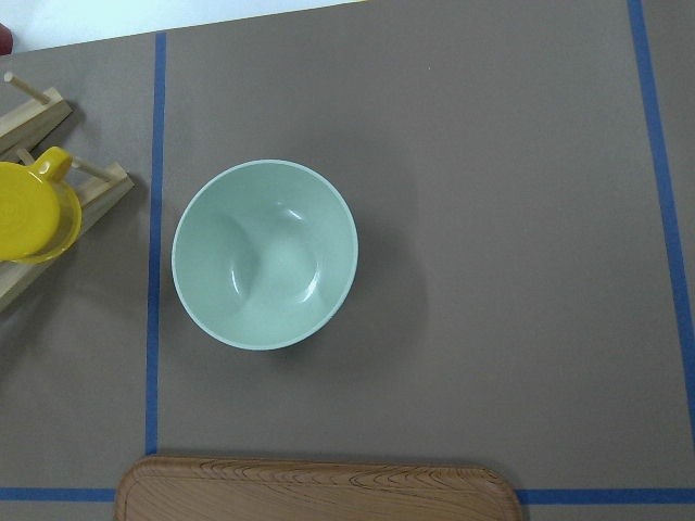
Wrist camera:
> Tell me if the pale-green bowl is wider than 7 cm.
yes
